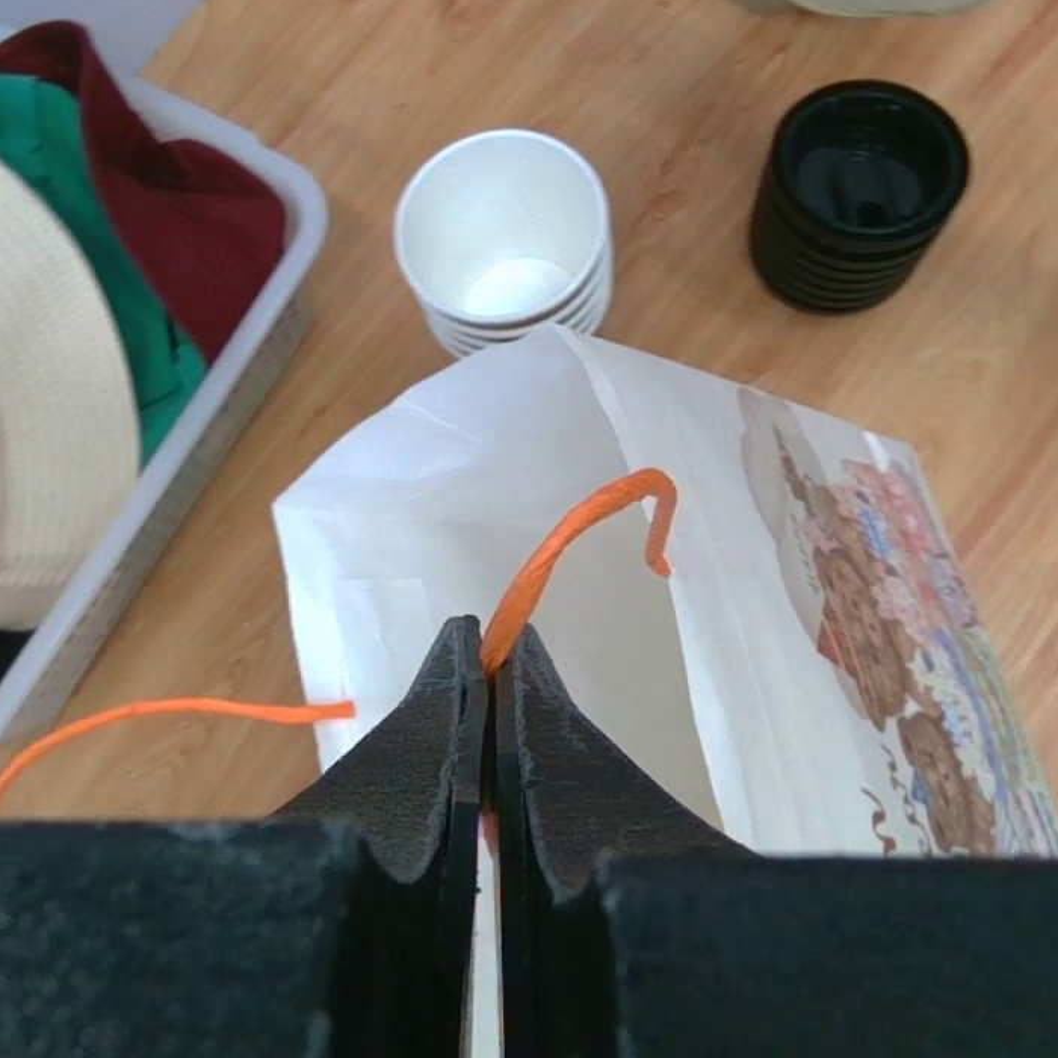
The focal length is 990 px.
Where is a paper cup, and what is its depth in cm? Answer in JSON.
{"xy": [505, 254], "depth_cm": 43.4}
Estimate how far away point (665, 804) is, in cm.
7.7
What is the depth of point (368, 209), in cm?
58.5
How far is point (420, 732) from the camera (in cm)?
9.6
